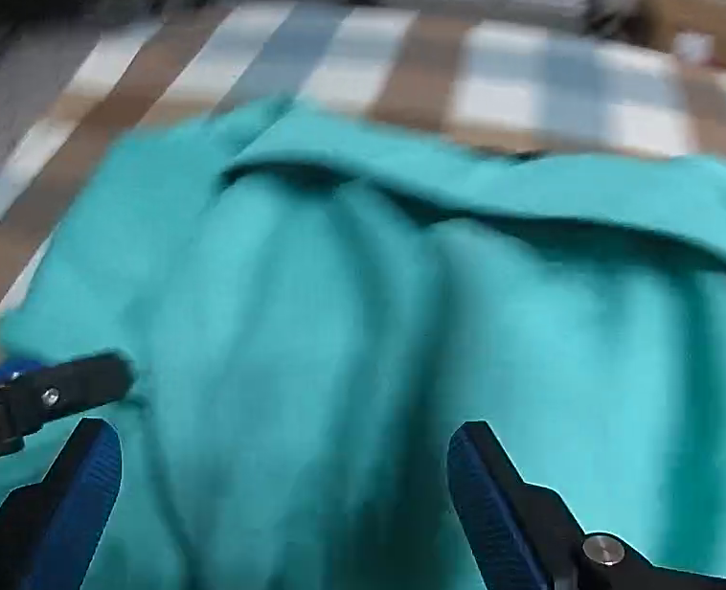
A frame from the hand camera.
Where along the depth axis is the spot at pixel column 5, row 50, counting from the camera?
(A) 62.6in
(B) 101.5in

(A) 62.6in

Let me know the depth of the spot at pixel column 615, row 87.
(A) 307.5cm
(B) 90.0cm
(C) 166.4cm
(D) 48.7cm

(D) 48.7cm

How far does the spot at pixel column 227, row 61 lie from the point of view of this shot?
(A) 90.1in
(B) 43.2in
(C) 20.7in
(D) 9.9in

(C) 20.7in

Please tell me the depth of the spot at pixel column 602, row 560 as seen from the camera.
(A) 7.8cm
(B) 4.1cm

(A) 7.8cm

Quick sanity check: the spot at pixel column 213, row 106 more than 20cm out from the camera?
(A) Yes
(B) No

(A) Yes

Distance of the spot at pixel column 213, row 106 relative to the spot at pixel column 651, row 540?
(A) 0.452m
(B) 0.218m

(A) 0.452m

